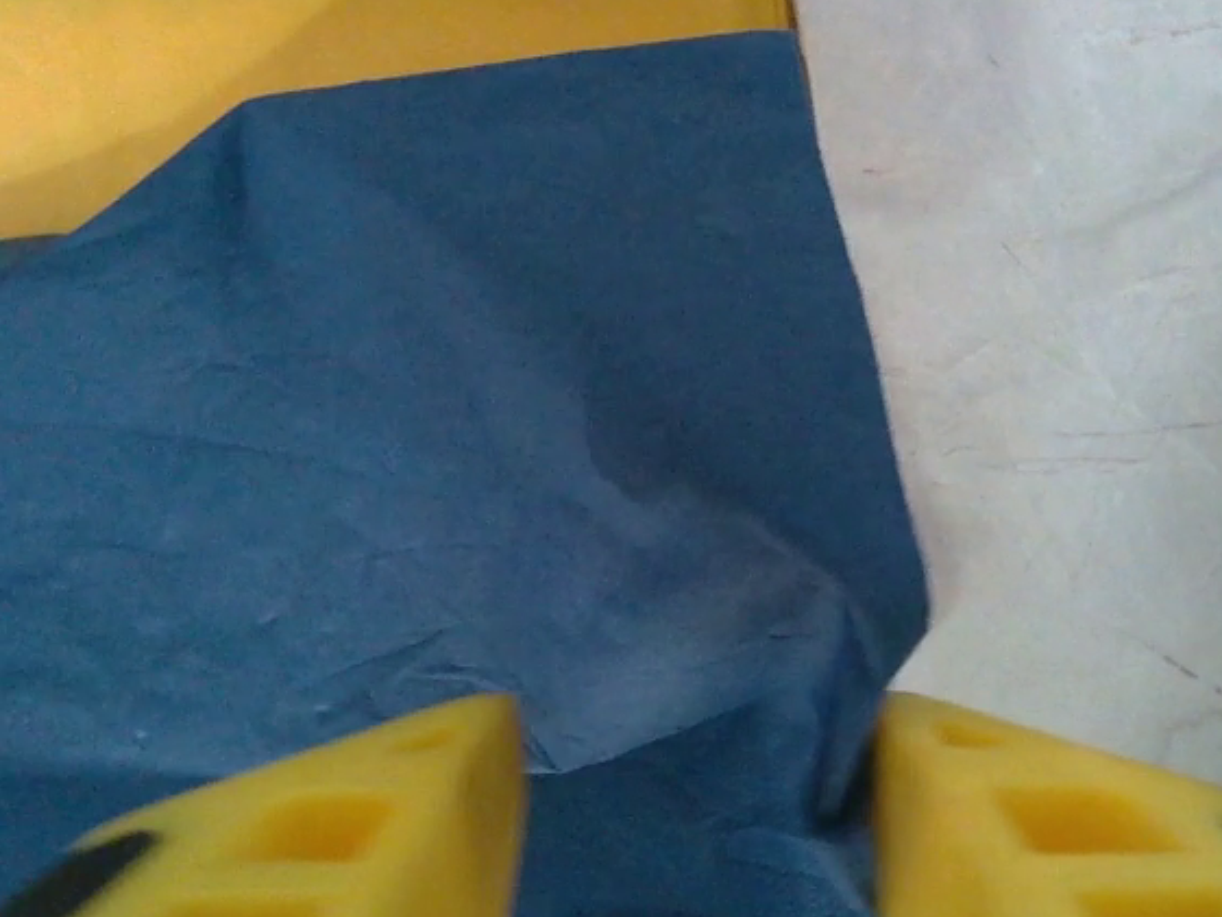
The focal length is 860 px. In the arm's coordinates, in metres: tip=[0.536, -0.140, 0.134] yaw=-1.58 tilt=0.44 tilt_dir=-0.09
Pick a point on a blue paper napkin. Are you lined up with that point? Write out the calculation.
Blue paper napkin: pixel (434, 434)
Where the gripper would land: (668, 558)
Gap right in the picture: about -0.040 m
Gap up in the picture: about 0.032 m
Picture right, in the arm's axes = (cos(yaw), sin(yaw)) = (cos(-1.58), sin(-1.58)) = (-0.009, -1.000)
Picture up, in the arm's axes = (-sin(yaw), cos(yaw)) = (1.000, -0.009)
Move = gap right * picture right + gap up * picture up = -0.040 * (-0.009, -1.000) + 0.032 * (1.000, -0.009) = (0.032, 0.040) m
Target = tip + move = (0.536, -0.140) + (0.032, 0.040) = (0.568, -0.100) m
Length of the move = sqrt(0.032^2 + 0.040^2) = 0.051 m
Lined up (within 0.02 m)? 0.051 >= 0.02, so no
